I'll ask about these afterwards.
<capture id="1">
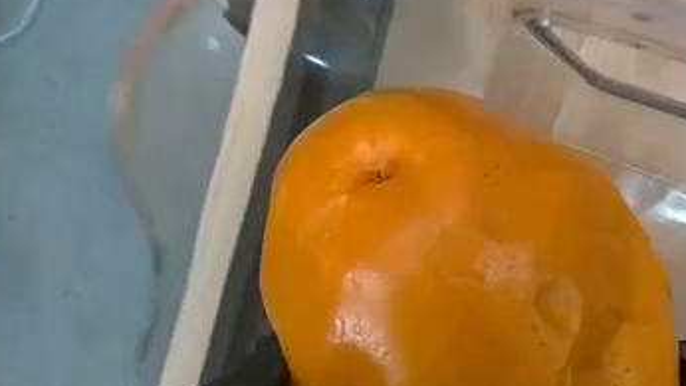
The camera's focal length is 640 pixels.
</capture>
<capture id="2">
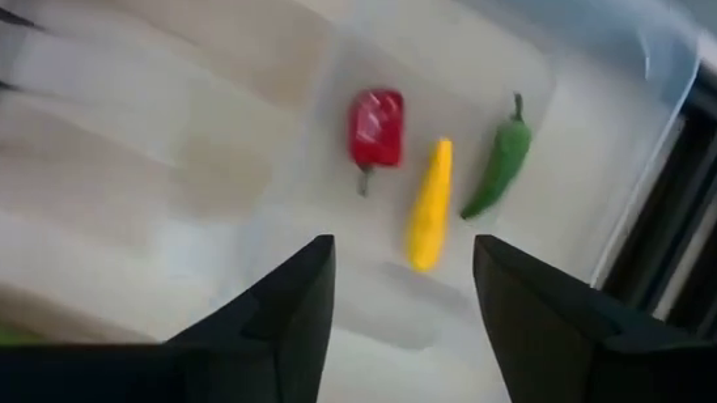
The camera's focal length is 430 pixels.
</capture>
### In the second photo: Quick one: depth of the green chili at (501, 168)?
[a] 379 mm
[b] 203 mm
[b]

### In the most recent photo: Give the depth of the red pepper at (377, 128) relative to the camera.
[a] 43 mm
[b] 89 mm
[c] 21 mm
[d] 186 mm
[d]

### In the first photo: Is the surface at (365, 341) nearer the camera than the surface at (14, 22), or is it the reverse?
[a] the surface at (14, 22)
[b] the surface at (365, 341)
[b]

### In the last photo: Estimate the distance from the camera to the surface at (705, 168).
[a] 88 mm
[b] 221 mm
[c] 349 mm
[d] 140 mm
[b]

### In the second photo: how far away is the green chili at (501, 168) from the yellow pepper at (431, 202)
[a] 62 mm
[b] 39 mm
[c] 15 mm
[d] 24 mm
[b]

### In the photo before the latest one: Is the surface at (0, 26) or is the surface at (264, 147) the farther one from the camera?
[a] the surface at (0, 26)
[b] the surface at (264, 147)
[a]

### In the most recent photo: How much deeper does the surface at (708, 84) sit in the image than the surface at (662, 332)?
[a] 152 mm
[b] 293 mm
[a]

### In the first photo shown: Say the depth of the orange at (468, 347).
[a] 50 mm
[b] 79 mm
[b]

